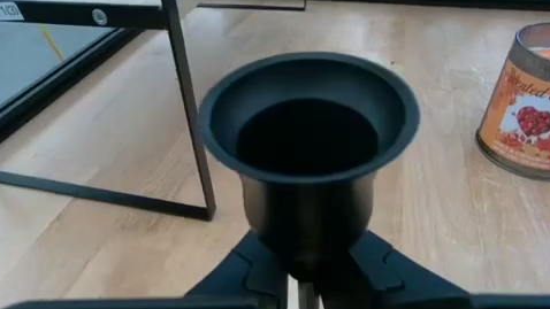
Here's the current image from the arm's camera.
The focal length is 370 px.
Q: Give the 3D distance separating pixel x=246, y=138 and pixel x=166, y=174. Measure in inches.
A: 9.4 in
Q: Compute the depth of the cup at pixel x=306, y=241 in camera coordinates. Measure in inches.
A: 2.4 in
